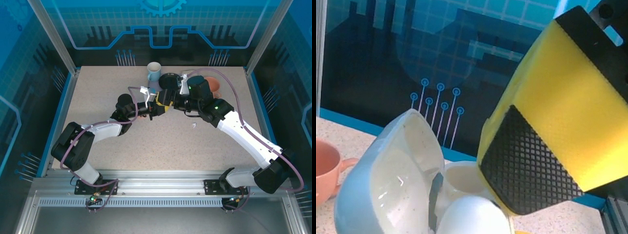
Between the spot at (350, 78) and the white charging case near (386, 200), the lens is nearest to the white charging case near (386, 200).
Between the spot at (493, 188) and the spot at (338, 156), the lens is nearest to the spot at (493, 188).
Between the spot at (573, 186) and the spot at (381, 111), the lens is nearest to the spot at (573, 186).
Between the spot at (624, 133) and the spot at (333, 180), the lens is nearest to the spot at (624, 133).
The segment joining the spot at (573, 186) and the white charging case near (386, 200) has a length of 2 in.
The distance of the spot at (350, 78) from the spot at (338, 156) is about 13 in.
